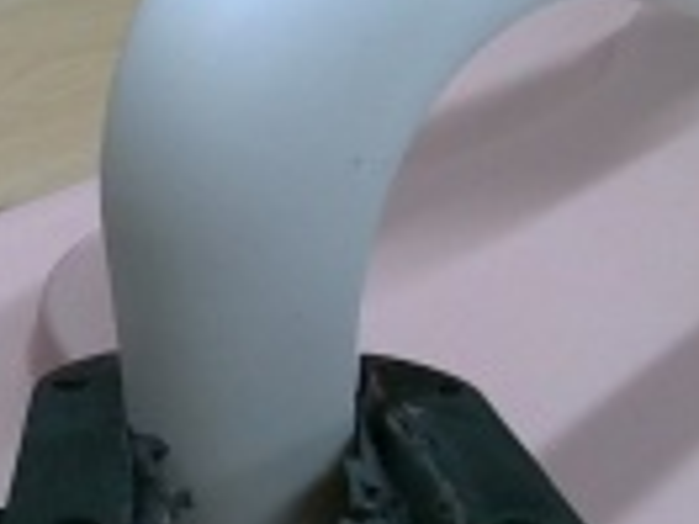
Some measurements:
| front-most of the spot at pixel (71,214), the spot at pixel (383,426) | the spot at pixel (383,426) |
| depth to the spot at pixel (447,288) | 203 millimetres |
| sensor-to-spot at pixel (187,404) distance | 85 millimetres |
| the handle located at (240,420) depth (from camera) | 86 millimetres |
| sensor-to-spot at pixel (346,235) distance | 84 millimetres |
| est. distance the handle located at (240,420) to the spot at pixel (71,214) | 112 millimetres |
